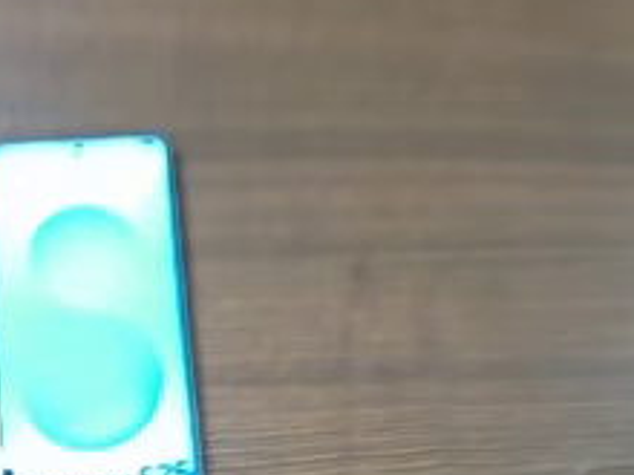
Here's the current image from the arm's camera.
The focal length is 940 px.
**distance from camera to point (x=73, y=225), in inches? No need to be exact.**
About 15 inches from the camera.

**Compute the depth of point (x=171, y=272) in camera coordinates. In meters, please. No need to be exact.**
It's roughly 0.39 meters from the lens.

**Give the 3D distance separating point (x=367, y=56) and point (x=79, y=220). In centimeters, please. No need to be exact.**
The distance is about 15 centimeters.

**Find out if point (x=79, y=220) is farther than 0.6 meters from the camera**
no

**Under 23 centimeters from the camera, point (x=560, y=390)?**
no

